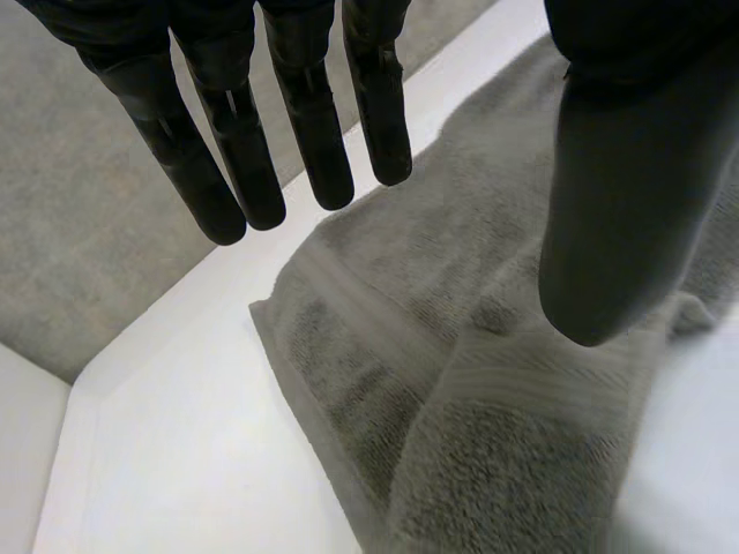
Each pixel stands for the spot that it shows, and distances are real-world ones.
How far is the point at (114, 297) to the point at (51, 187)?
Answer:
About 16.5 cm, straight-line.
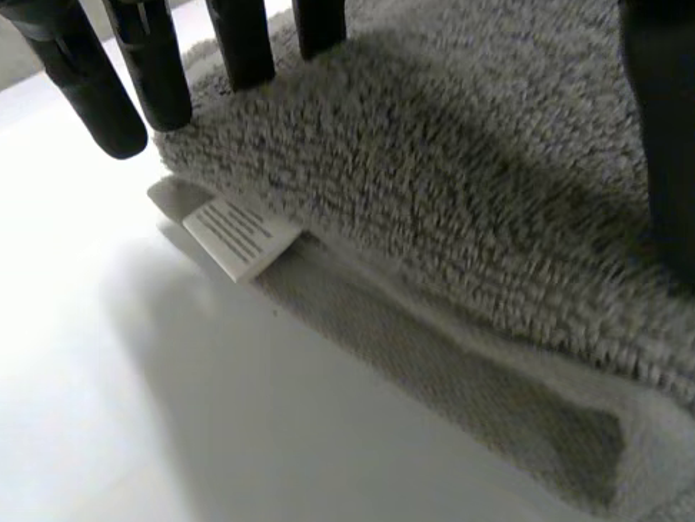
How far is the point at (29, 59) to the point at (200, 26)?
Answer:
About 18.0 cm, straight-line.
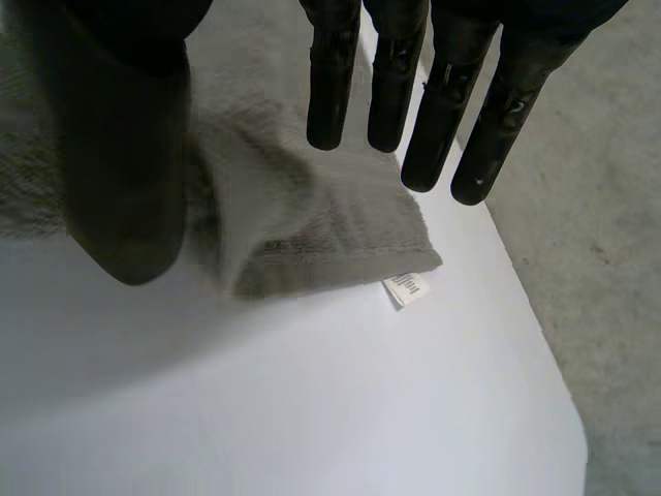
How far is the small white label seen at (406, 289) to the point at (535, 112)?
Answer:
About 41.0 cm, straight-line.
